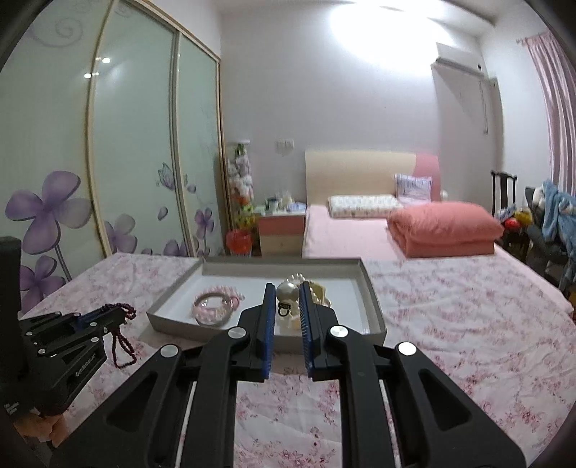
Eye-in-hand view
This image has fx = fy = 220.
Depth reading at the point at (x=404, y=159)?
A. 1.96 m
B. 3.22 m
Answer: A. 1.96 m
depth check: the point at (x=448, y=288) vs the point at (x=251, y=161), which is farther
A. the point at (x=251, y=161)
B. the point at (x=448, y=288)
Answer: A. the point at (x=251, y=161)
Estimate, in the real 3D scene, the distance from the point at (x=298, y=372) to the point at (x=208, y=216).
A. 1.11 m
B. 1.94 m
C. 0.63 m
Answer: B. 1.94 m
